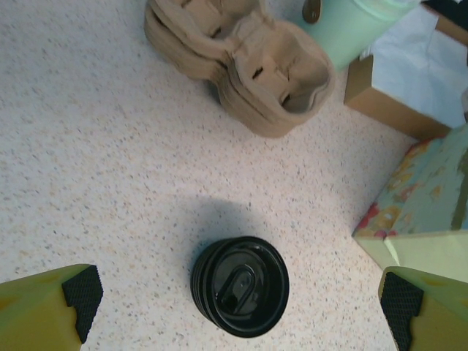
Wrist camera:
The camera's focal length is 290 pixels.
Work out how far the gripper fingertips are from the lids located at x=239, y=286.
about 7.8 inches
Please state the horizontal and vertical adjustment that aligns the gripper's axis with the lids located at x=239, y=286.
right 0.1 inches, down 5.9 inches
